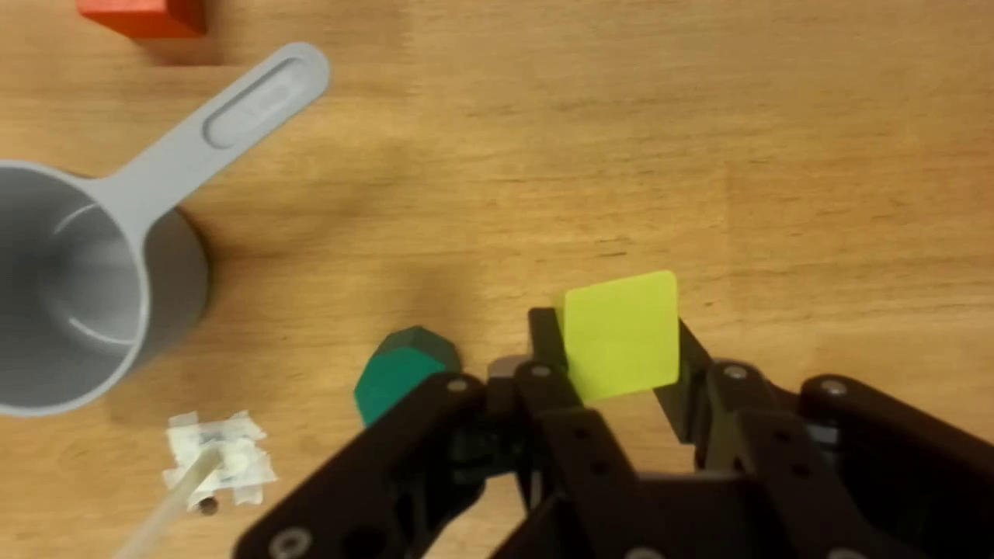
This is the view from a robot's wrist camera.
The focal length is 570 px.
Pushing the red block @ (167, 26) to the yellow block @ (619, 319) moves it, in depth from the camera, closer
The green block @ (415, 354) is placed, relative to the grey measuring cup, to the right in this shot.
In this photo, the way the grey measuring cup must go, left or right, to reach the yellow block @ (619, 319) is right.
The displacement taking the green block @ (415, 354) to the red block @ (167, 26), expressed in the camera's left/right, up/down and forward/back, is 9.5 cm to the left, 12.5 cm up and 0.4 cm forward.
